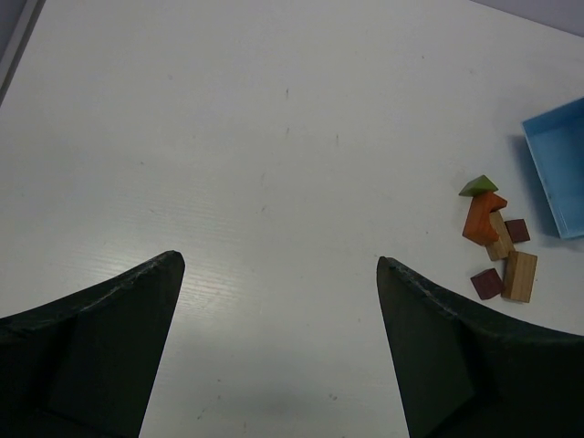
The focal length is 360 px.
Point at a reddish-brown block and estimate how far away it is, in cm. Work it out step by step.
Location: (487, 282)
Edge pixels: (482, 271), (494, 296)
Size in pixels = √((494 − 482)² + (296 − 271)²) = 28 px
True size ≈ 3.3 cm
Depth = focal length × true size / size in pixels = 360 × 3.3 / 28 = 42.4 cm
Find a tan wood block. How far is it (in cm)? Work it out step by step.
Location: (520, 271)
Edge pixels: (514, 299), (524, 252)
Size in pixels = √((524 − 514)² + (299 − 252)²) = 48 px
True size ≈ 5.8 cm
Depth = focal length × true size / size in pixels = 360 × 5.8 / 48 = 43.5 cm
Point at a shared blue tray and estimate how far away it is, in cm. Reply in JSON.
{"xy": [554, 132], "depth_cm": 47.8}
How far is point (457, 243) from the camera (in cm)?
44.9
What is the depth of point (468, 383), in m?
0.073
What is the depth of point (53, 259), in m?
0.339
